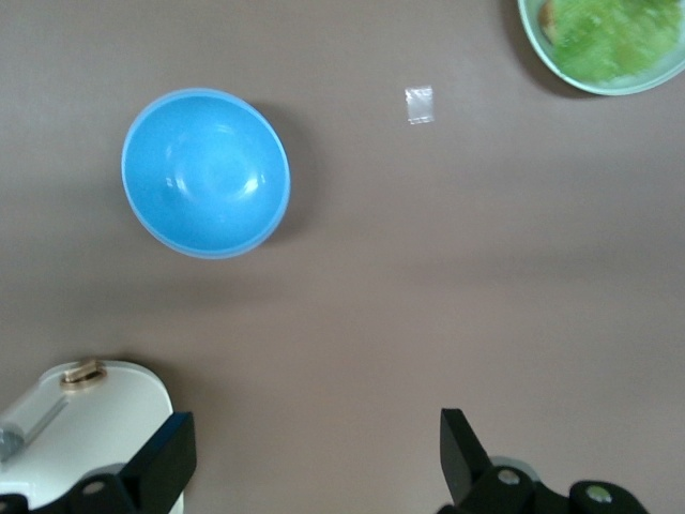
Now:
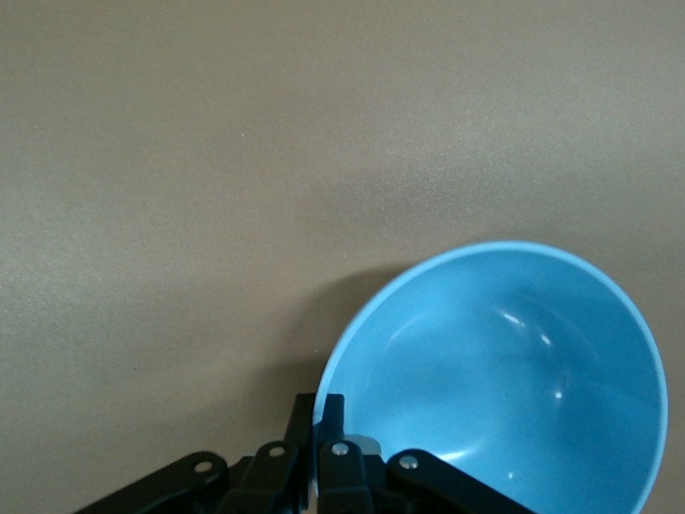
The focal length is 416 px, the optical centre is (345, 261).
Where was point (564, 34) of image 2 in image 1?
out of view
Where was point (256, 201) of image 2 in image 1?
[142, 52]
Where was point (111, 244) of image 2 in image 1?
[68, 56]
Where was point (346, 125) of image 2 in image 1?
[195, 23]
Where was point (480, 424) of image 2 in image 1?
[235, 195]
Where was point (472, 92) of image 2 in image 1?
[268, 20]
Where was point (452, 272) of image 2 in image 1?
[222, 109]
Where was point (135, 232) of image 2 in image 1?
[80, 53]
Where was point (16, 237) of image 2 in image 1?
[21, 38]
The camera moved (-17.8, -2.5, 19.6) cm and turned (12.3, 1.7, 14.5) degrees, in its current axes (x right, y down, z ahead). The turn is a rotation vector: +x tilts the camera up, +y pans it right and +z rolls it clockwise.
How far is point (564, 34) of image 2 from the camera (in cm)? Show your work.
Match in image 1: out of view, so can't triangulate
Depth by eye ≈ 19.8 cm
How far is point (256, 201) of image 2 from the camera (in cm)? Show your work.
Match in image 1: (142, 52)
Lens distortion: small
With the camera's turn undone = (142, 52) rotated by (-12.3, -1.7, -14.5) degrees = (108, 205)
Shift in x = 108 - 256 = -148 px
Pixels from centre = 108 - 345 = -237 px
Depth = (focal length × move right - pixels from centre × move ahead) / shift = (416 × (-17.8) - (-237) × 19.6) / (-148) = (-7404.8 - (-4645.2)) / (-148) = -2759.6 / (-148) = 18.6 cm
